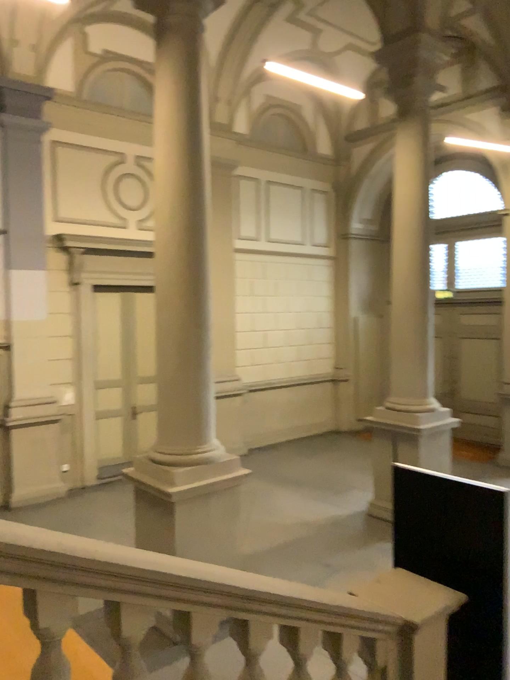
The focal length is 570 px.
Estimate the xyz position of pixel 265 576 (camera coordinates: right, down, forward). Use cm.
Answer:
(4, 100, 239)

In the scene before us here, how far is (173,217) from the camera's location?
16.4 ft

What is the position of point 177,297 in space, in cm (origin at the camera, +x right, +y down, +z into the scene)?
(-68, -35, 497)

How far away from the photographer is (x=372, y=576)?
3.27 meters

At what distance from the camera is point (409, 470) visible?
3.49 meters

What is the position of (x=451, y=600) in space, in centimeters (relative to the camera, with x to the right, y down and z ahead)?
(103, 138, 299)

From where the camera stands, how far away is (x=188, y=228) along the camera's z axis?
498 cm

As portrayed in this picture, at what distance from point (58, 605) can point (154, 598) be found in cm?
32

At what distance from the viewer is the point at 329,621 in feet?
8.05

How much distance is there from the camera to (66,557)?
1.70m

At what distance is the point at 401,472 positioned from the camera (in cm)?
353

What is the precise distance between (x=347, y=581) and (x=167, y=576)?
165cm

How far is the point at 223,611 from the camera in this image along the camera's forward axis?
6.95ft

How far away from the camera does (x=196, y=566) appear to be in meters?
2.05
